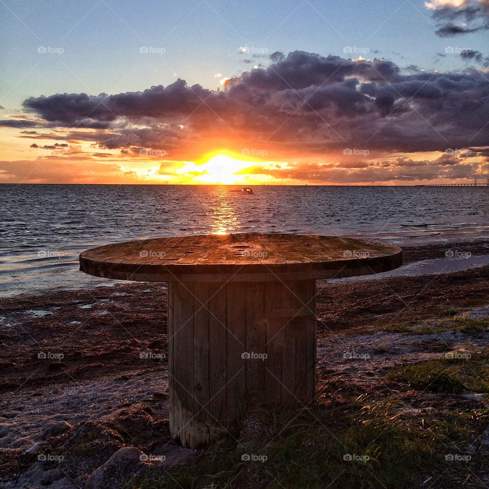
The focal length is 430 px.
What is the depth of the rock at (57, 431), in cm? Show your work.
Edge pixels: (41, 436), (71, 424)
Physical size: about 27.4 cm
Size in the image = sqrt((71 - 41)^2 + (436 - 424)^2) = 32 px
Distance from the camera = focal length * physical size / size in the image = 430 * 27.4 / 32 = 368.2 cm
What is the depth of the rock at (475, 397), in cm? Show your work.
Edge pixels: (462, 395), (486, 398)
Physical size: about 20.9 cm
Size in the image = sqrt((486 - 462)^2 + (398 - 395)^2) = 24 px
Distance from the camera = focal length * physical size / size in the image = 430 * 20.9 / 24 = 374.5 cm
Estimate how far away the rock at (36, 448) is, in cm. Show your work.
Edge pixels: (25, 453), (45, 441)
Physical size: about 19.2 cm
Size in the image = sqrt((45 - 25)^2 + (453 - 441)^2) = 23 px
Distance from the camera = focal length * physical size / size in the image = 430 * 19.2 / 23 = 359.0 cm
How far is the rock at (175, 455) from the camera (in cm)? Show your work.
Edge pixels: (152, 452), (194, 451)
Physical size: about 31.7 cm
Size in the image = sqrt((194 - 152)^2 + (452 - 451)^2) = 42 px
Distance from the camera = focal length * physical size / size in the image = 430 * 31.7 / 42 = 324.5 cm
